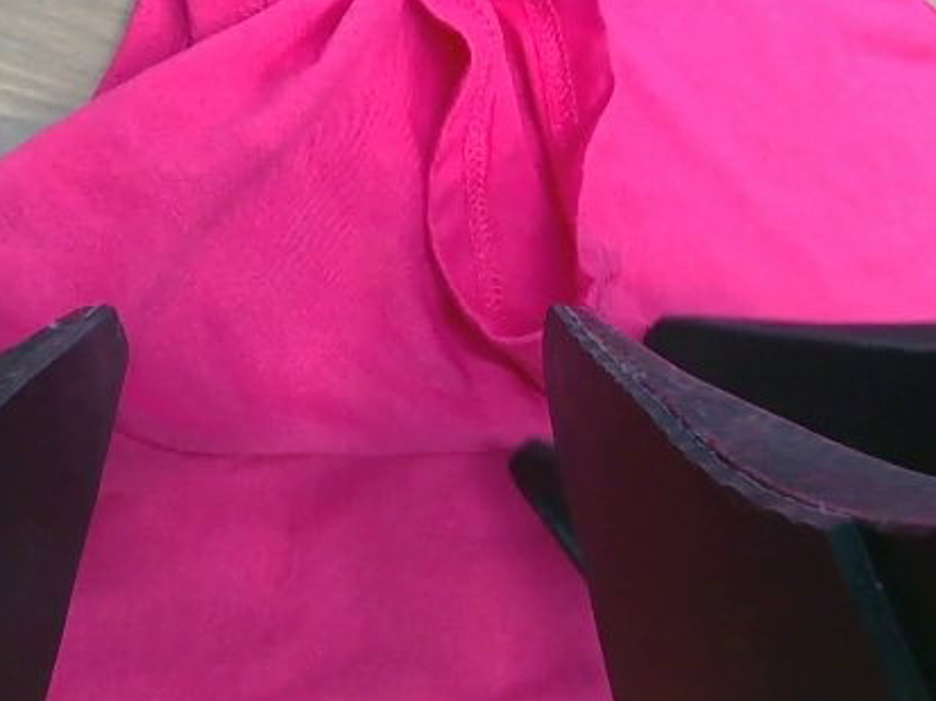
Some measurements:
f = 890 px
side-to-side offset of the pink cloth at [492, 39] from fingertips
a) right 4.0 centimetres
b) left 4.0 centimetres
a

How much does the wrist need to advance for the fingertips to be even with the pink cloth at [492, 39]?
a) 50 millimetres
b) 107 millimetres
b

